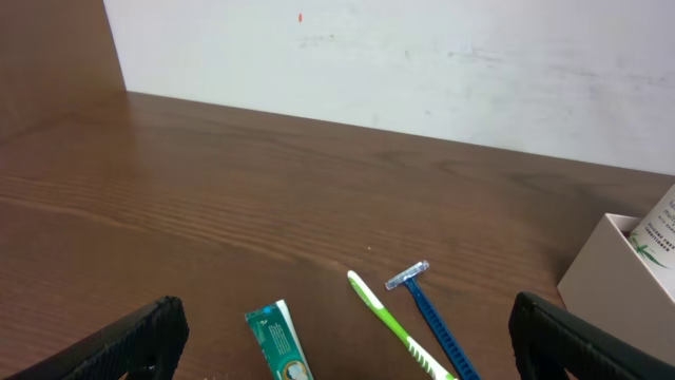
Prompt: In the camera's image, would moving the green toothbrush at pixel (x=429, y=364) straight to the left head it toward the green toothpaste tube at pixel (x=270, y=322)?
Response: yes

Prompt: Suppose the green toothpaste tube at pixel (x=270, y=322) leans over sideways onto the green toothbrush at pixel (x=429, y=364). Which side of the green toothpaste tube at pixel (x=270, y=322) should be propped, left or right, camera's view?
Response: right

